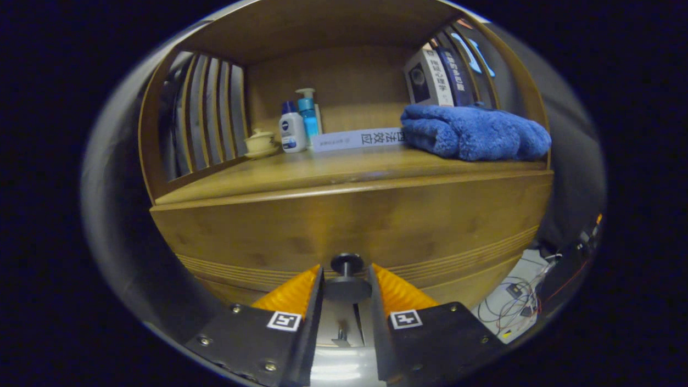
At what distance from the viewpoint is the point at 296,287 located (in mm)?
96

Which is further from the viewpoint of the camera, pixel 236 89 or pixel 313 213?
pixel 236 89

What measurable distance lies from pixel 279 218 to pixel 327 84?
0.45 m

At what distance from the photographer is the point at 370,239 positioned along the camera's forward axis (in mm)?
128

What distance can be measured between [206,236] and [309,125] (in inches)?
13.06

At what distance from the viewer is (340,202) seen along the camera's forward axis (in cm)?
11.8

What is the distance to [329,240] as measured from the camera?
127 mm

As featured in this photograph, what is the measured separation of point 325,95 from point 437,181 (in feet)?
1.40

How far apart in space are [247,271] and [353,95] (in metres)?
0.48

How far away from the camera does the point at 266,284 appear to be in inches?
5.85

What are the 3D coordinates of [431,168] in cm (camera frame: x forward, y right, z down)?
(12.4, 6.6, -2.2)

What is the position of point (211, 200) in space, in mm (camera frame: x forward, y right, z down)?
(130, -120, 6)

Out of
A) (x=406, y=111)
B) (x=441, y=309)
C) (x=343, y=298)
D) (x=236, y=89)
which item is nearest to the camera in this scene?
(x=441, y=309)

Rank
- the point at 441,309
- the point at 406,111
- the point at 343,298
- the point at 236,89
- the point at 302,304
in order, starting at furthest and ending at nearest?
the point at 236,89 → the point at 406,111 → the point at 343,298 → the point at 302,304 → the point at 441,309

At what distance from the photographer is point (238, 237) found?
5.11 inches

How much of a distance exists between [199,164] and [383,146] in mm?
343

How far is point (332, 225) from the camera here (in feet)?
0.41

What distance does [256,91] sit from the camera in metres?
0.40

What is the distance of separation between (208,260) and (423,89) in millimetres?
495

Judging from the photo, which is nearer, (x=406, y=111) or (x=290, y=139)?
(x=406, y=111)

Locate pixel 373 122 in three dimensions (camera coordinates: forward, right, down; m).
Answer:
(0.433, 0.076, -0.213)

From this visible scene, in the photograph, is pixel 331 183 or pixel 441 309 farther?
pixel 331 183

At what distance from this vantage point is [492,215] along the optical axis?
124mm
